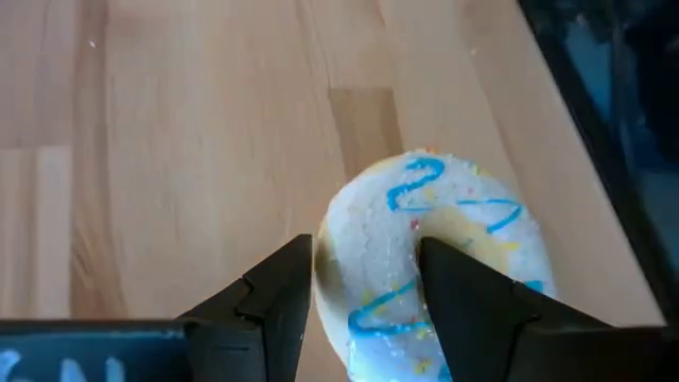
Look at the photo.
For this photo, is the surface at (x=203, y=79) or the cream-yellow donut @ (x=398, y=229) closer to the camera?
The cream-yellow donut @ (x=398, y=229)
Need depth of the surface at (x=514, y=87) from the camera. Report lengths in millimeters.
196 millimeters
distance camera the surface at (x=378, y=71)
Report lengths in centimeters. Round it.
17 centimeters
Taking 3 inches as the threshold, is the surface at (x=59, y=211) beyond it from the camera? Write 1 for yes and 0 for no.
1
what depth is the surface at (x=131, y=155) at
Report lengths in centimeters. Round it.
12 centimeters
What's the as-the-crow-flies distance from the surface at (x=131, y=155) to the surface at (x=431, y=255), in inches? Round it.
4 inches
